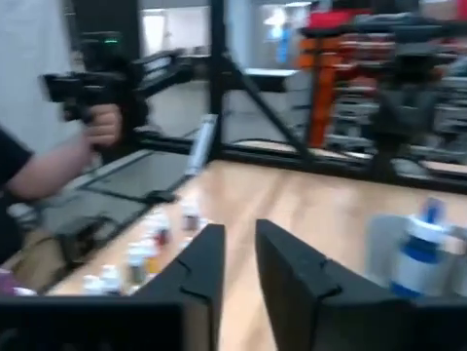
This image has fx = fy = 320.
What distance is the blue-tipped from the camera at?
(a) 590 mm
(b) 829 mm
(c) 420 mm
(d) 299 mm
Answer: (d) 299 mm
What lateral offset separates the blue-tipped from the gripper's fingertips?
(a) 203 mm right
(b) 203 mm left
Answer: (a) 203 mm right
